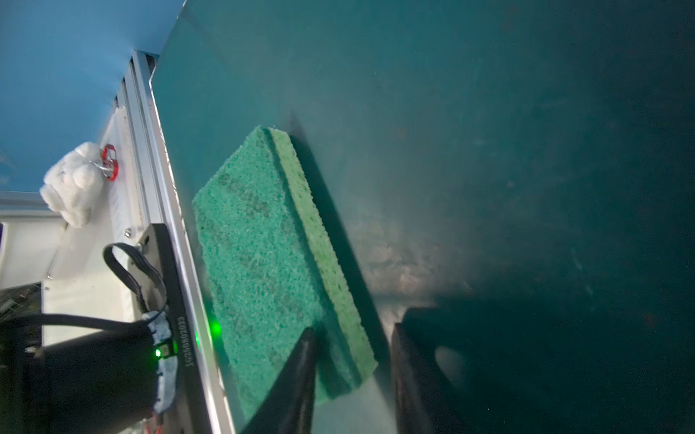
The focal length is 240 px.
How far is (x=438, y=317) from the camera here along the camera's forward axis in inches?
3.56

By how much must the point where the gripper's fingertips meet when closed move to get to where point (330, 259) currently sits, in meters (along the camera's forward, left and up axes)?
(0.015, 0.008, 0.028)

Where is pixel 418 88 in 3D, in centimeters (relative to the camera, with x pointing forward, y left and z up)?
(10.0, -2.9, 4.4)

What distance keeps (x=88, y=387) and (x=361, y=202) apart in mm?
187

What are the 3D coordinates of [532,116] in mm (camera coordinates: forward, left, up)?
(78, -60, 26)

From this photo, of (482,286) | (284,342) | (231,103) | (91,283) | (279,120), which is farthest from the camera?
(91,283)

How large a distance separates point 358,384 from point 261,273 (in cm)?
6.1

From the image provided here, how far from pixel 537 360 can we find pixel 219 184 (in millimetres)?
157

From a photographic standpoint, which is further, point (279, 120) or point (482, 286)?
point (279, 120)

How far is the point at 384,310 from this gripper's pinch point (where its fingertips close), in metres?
0.02

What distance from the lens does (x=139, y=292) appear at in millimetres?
203

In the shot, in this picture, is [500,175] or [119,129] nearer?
[500,175]

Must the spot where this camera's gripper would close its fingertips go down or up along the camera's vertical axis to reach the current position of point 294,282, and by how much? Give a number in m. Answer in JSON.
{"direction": "up", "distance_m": 0.020}

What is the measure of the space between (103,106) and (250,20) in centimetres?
30.0

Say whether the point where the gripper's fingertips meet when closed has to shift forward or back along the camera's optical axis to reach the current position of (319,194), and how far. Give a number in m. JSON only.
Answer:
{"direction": "forward", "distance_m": 0.029}

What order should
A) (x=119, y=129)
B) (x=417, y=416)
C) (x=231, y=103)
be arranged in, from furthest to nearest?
(x=119, y=129)
(x=231, y=103)
(x=417, y=416)

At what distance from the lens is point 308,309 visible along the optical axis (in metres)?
0.10

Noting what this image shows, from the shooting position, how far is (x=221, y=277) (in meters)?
0.13

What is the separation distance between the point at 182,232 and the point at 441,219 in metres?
0.21

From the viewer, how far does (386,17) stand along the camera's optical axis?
0.11 m

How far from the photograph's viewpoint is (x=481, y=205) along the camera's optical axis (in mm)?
85

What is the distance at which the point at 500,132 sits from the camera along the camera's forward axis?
3.28 inches

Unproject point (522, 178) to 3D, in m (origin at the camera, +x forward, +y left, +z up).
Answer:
(0.079, -0.057, 0.008)

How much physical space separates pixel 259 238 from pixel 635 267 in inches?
5.13

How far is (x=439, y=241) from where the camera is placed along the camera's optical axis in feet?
0.30

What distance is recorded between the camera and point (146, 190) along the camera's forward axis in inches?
9.47
